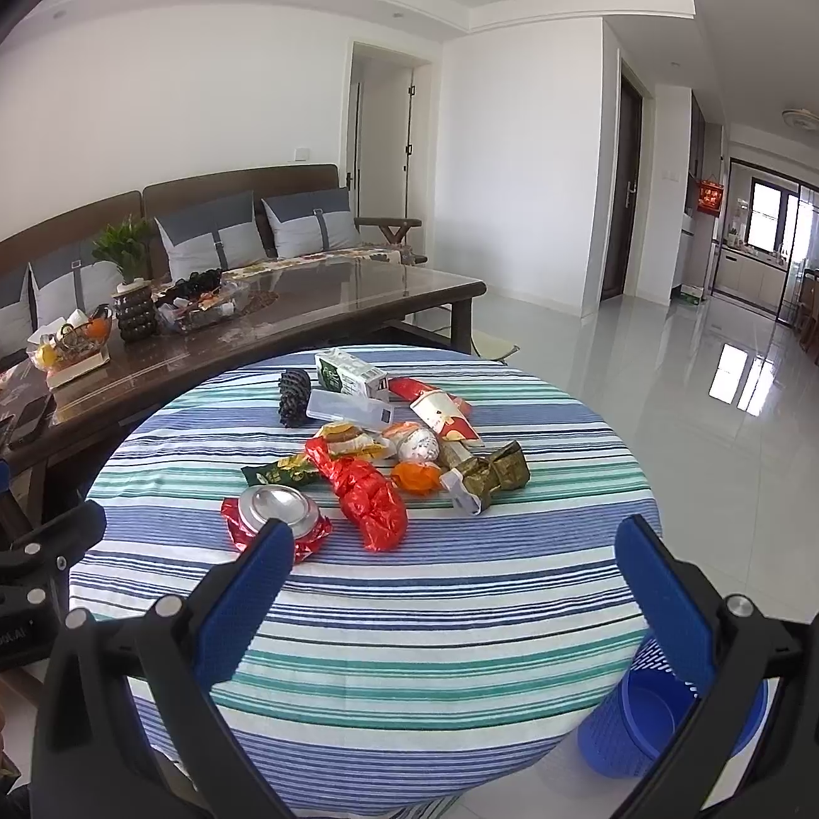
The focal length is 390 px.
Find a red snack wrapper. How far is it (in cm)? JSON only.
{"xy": [370, 501], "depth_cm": 31.2}
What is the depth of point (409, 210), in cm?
308.6
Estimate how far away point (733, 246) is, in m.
4.001
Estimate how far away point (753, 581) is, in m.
0.748
